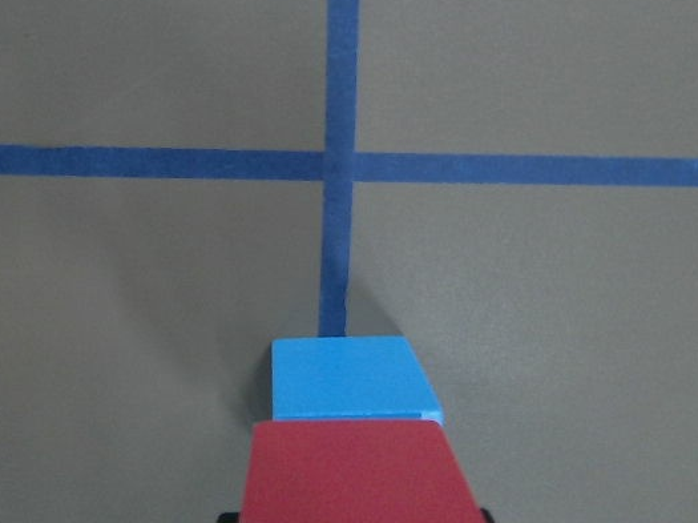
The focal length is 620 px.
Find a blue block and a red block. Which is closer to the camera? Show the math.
Blue block: pixel (349, 377), depth: about 19.2 cm
Red block: pixel (356, 470), depth: about 15.1 cm
Compare the depths: 15.1 < 19.2
Closer to the camera: red block
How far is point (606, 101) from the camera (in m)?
0.208
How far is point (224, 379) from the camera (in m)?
0.222
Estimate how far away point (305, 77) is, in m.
0.200
